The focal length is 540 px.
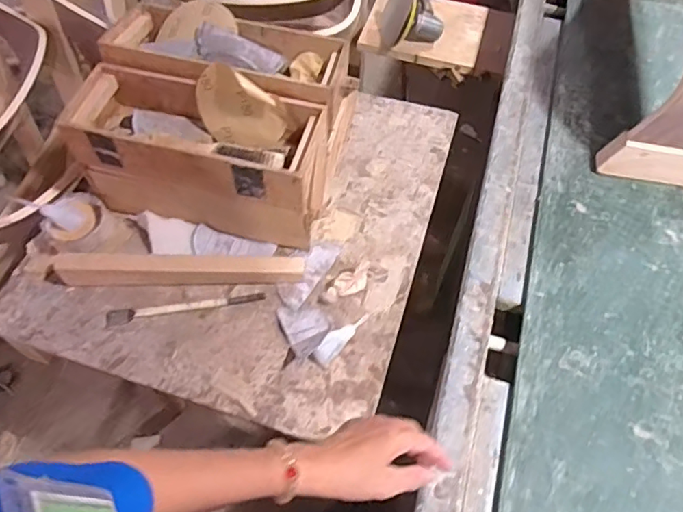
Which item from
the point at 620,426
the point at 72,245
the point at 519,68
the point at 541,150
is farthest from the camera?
the point at 519,68

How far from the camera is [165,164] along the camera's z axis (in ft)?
2.214

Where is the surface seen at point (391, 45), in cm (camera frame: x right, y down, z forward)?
(10.1, -42.3, 108.8)

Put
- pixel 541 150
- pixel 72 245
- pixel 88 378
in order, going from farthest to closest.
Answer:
pixel 88 378 > pixel 541 150 > pixel 72 245

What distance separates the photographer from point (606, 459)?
608mm

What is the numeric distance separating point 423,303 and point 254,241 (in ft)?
2.487

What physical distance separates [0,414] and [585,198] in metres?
1.333

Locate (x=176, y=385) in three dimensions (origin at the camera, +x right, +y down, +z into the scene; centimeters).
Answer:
(-20.1, 15.8, 66.6)

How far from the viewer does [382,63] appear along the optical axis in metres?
1.748

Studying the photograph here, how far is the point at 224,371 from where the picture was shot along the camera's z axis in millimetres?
680

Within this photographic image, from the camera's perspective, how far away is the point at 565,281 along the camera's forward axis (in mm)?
712

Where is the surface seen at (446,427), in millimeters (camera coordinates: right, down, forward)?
(119, 195, 627)

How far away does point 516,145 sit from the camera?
836mm

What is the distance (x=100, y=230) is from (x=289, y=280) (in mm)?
274

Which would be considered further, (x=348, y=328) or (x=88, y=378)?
(x=88, y=378)

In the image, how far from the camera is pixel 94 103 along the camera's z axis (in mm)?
701

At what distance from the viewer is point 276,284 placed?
28.87 inches

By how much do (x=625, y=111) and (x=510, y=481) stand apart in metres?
0.600

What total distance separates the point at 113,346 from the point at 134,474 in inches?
15.12

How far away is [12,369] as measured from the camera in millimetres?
1285

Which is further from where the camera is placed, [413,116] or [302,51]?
[413,116]

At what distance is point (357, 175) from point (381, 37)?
424 millimetres
